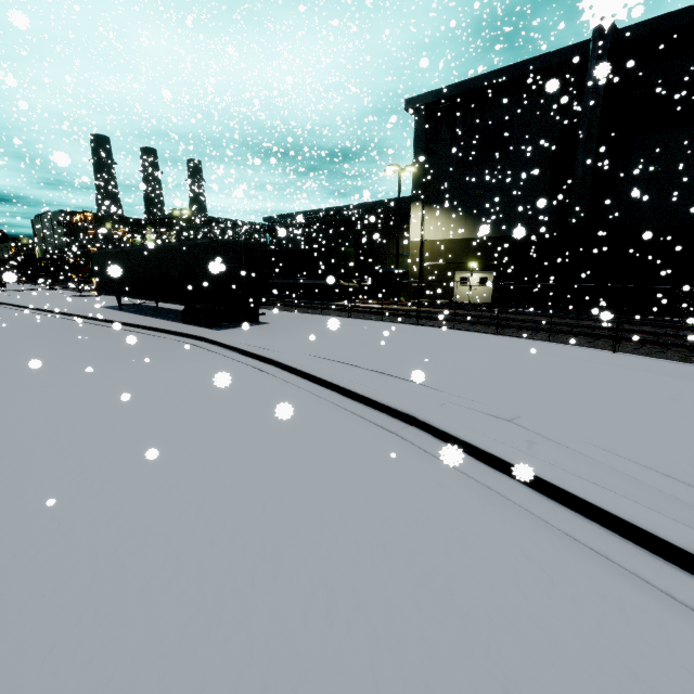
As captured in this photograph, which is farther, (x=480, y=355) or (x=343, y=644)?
(x=480, y=355)

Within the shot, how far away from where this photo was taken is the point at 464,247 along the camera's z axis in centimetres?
2756

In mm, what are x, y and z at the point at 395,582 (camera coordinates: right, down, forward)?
(419, 2047, 3012)

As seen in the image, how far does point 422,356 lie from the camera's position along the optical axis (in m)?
9.98

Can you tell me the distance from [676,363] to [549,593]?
34.1 ft

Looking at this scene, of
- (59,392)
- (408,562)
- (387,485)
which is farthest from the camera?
(59,392)

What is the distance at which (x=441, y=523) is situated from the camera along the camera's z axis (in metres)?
3.73

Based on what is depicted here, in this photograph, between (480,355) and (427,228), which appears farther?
(427,228)

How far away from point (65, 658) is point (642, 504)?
5.23 meters

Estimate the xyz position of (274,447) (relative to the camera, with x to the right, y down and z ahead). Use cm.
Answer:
(-111, 154, 532)

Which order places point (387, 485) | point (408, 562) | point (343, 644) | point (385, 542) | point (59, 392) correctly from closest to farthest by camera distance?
1. point (343, 644)
2. point (408, 562)
3. point (385, 542)
4. point (387, 485)
5. point (59, 392)

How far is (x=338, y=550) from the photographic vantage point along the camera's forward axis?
11.0ft

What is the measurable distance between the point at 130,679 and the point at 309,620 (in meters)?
1.21

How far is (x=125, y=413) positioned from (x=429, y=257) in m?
26.9

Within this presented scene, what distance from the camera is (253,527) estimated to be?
144 inches

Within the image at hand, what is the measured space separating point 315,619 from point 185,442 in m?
3.67

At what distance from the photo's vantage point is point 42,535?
3.56 metres

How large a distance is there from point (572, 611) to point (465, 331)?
12911mm

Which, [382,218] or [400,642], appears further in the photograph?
[382,218]

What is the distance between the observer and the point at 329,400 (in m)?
7.13

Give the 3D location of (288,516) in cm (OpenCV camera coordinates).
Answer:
(-64, 187, 382)

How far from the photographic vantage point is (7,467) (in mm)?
4805

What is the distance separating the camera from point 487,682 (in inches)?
90.2
